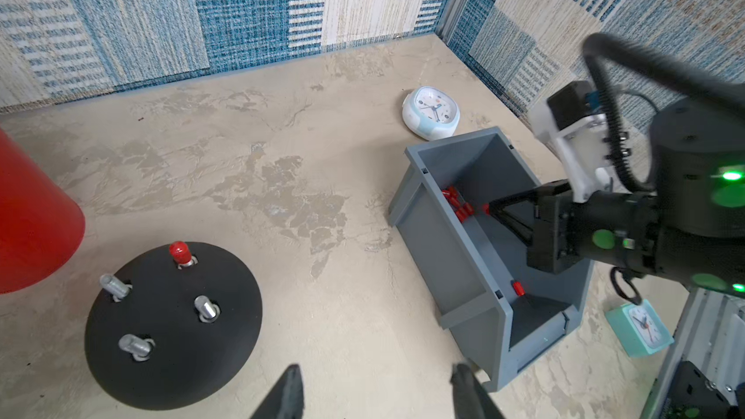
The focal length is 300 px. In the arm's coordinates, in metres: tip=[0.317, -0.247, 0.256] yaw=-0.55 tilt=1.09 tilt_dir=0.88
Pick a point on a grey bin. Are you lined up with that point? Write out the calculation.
Grey bin: at (468, 256)
Spot straight below the gripper: (317, 412)
Error right in the image ≈ 0.120 m
Error up in the image ≈ 0.115 m
Image right, in the arm's axes = (cos(yaw), sin(yaw)) = (cos(-0.55), sin(-0.55)) = (0.853, -0.523)
Image up, in the arm's axes = (-sin(yaw), cos(yaw)) = (0.523, 0.853)
Move = error right × image right + error up × image up = 0.120 × (0.853, -0.523) + 0.115 × (0.523, 0.853) = (0.163, 0.035) m
New position = tip + move = (0.317, -0.247) + (0.163, 0.035) = (0.480, -0.212) m
Distance to move = √(0.163² + 0.035²) = 0.167 m
Lined up (within 0.02 m)? 0.167 ≥ 0.02, so no
